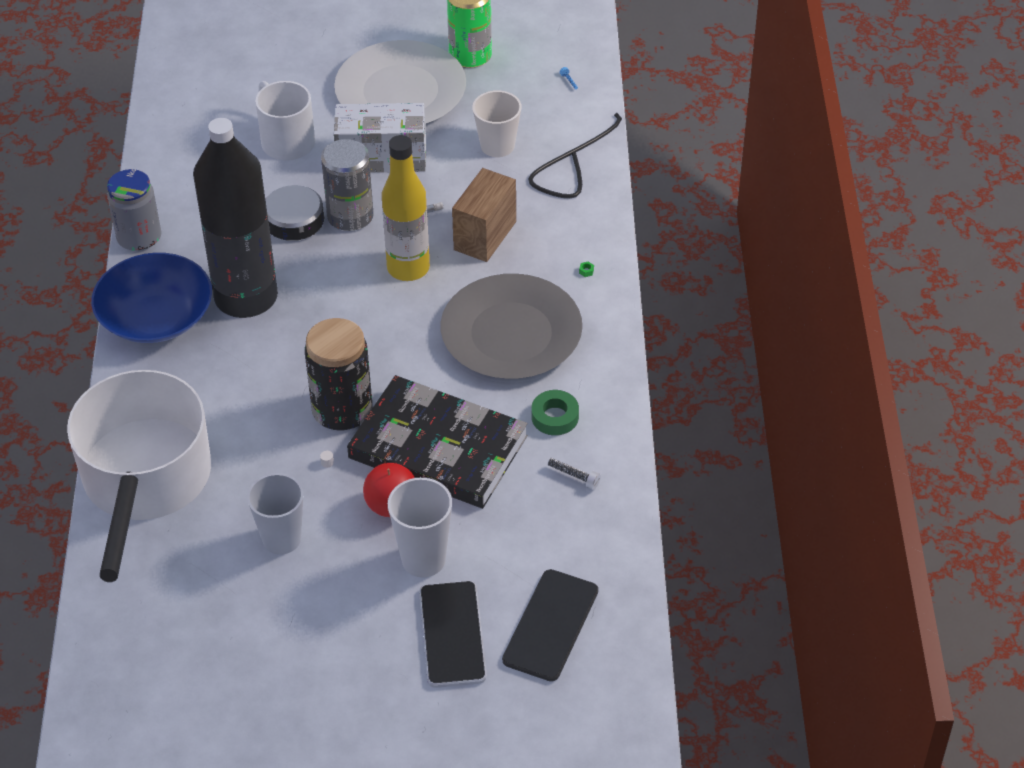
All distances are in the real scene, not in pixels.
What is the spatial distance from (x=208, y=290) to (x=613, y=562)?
68.7 cm

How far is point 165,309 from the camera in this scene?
2877 mm

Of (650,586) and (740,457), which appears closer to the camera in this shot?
(650,586)

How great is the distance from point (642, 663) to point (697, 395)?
131.4 centimetres

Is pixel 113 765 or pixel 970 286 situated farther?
pixel 970 286

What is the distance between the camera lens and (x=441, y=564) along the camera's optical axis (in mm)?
2583

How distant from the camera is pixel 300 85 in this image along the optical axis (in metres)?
3.056

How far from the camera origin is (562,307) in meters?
2.861

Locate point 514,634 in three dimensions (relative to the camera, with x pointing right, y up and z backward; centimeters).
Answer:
(0.3, -29.9, -252.1)

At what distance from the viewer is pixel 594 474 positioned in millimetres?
2661

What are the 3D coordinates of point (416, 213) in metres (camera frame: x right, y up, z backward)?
(-0.128, 0.228, -2.822)

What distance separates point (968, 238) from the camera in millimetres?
4018

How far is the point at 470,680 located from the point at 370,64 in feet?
3.645

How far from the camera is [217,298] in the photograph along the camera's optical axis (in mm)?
2866

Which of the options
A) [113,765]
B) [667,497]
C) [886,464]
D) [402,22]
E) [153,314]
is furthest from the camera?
[667,497]

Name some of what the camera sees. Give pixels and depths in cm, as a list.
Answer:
- cup (421, 524): 259.5 cm
- can (294, 212): 295.4 cm

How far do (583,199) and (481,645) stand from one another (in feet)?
2.551

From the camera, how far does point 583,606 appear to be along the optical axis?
254.7 cm
